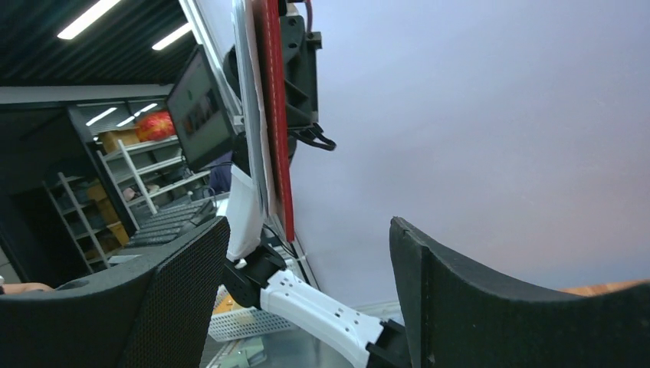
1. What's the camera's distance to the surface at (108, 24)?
316.4 centimetres
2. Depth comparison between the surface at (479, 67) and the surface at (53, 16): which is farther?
The surface at (53, 16)
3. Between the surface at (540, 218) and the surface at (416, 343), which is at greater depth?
The surface at (540, 218)
